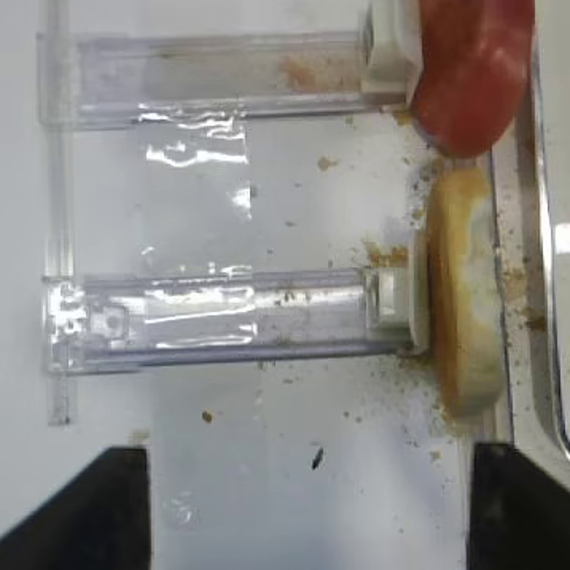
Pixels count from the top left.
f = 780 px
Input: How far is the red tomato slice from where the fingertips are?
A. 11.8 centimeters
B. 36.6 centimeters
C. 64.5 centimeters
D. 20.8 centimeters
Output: D
